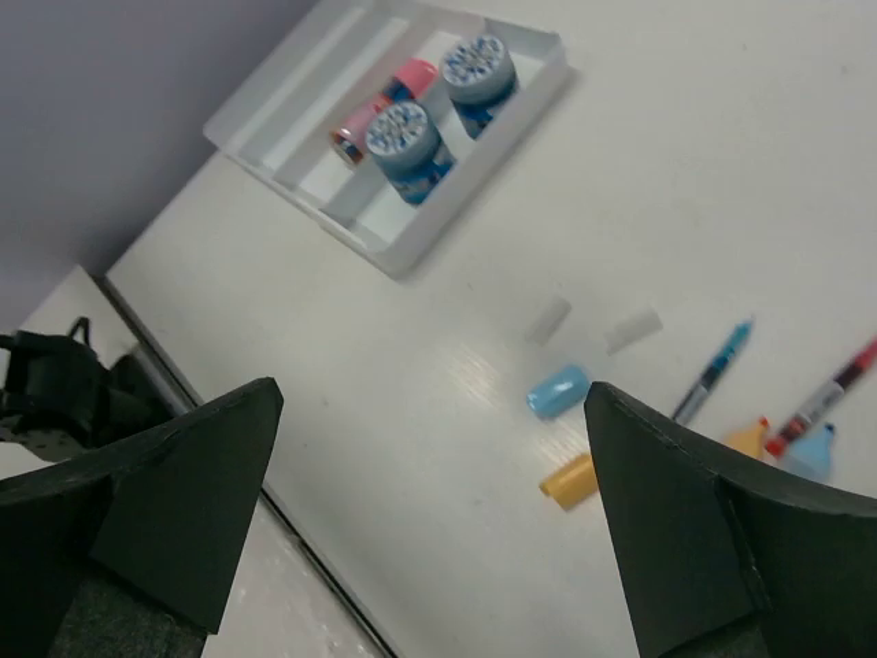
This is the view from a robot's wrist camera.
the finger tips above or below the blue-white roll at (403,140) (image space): below
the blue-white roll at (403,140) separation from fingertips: 36.0 cm
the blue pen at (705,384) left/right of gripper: right
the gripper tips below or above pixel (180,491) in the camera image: above
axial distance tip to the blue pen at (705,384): 11.8 cm
